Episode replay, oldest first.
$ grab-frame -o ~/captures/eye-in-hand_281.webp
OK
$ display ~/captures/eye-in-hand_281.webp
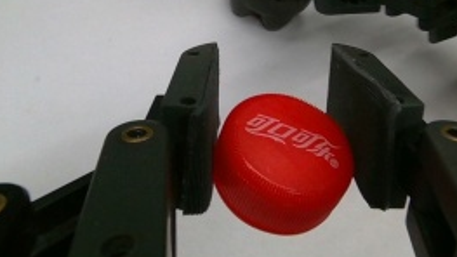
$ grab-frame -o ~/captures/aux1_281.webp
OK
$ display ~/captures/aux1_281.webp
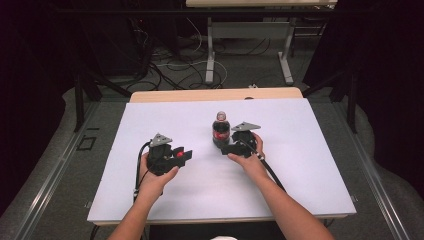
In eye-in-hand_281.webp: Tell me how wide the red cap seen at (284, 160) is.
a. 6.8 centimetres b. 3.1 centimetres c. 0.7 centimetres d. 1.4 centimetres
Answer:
b
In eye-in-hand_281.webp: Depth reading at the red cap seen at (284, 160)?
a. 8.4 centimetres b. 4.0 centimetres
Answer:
a
